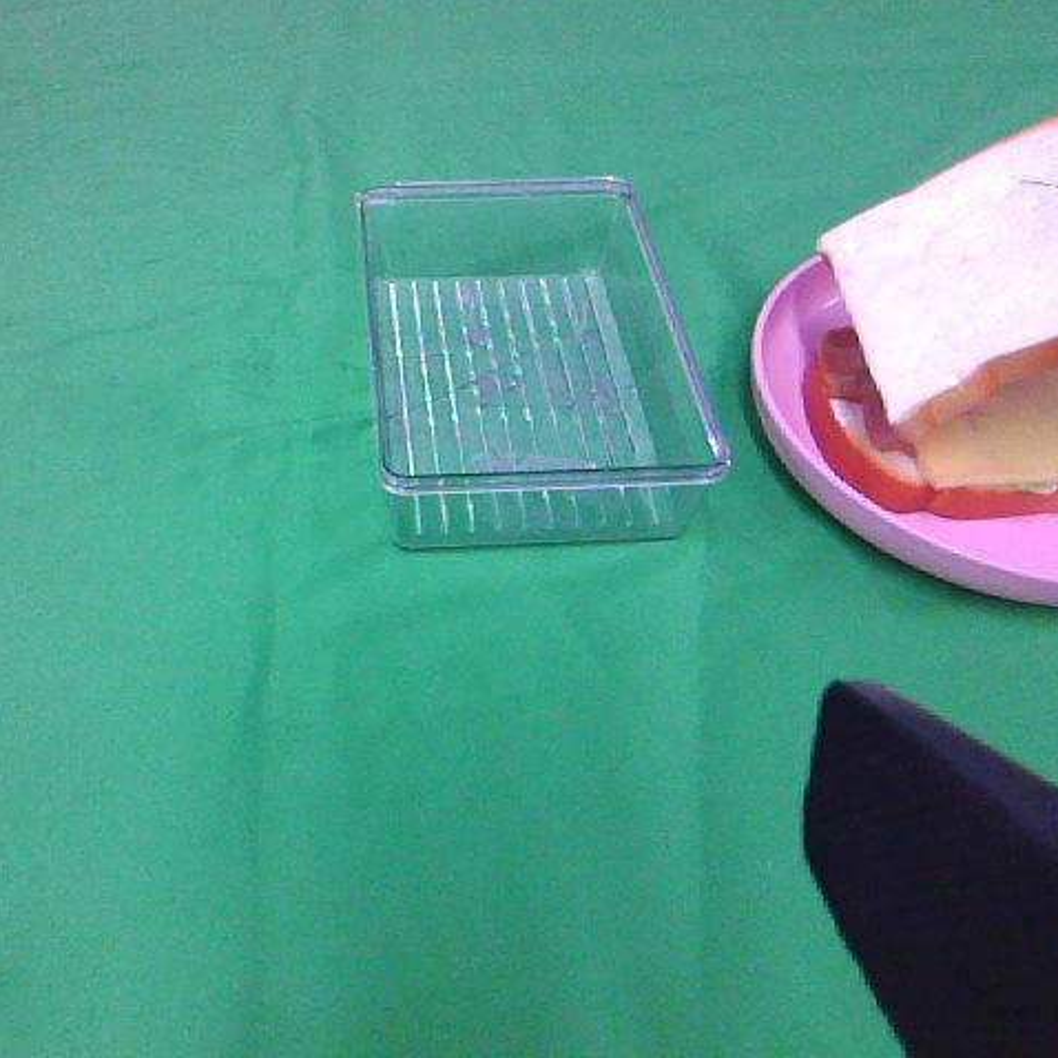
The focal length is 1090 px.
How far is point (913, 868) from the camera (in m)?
0.101
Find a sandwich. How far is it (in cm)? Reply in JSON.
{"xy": [948, 406], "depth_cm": 43.1}
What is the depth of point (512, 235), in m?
0.543
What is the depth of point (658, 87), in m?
0.683
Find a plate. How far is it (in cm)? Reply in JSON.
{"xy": [1021, 558], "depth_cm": 43.8}
